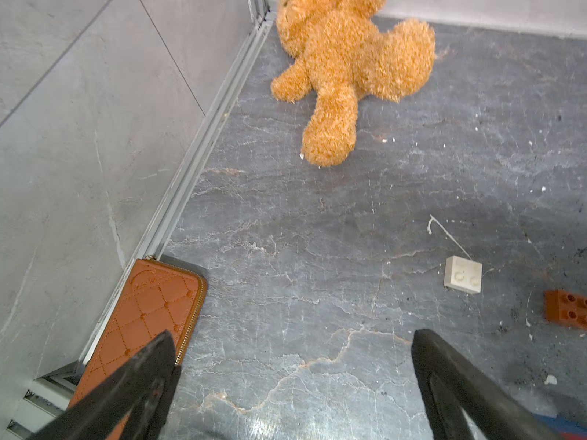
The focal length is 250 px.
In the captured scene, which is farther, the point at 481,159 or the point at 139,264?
the point at 481,159

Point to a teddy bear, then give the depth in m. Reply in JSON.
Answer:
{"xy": [348, 68], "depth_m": 0.341}

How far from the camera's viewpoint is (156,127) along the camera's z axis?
1.260ft

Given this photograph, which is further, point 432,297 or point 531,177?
point 531,177

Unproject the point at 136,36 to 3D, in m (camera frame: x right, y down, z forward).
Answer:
(-0.205, -0.223, 0.314)

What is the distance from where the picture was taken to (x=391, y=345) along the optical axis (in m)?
0.29

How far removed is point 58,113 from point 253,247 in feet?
0.83

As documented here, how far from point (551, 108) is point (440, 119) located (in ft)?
0.54

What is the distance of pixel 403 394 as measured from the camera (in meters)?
0.27

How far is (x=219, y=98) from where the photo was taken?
49.8 centimetres

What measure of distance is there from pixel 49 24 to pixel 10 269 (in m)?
0.23

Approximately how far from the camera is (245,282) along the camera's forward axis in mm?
327

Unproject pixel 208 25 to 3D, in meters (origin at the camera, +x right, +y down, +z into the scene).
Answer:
(-0.152, -0.329, 0.433)

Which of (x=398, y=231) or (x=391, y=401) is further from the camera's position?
(x=398, y=231)

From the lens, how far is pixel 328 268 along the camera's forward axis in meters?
0.32

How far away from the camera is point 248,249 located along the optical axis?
0.34 metres

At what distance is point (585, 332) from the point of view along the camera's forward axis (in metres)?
0.27

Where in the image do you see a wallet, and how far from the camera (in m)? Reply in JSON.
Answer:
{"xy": [150, 312], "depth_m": 0.296}

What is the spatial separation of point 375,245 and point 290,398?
0.639ft
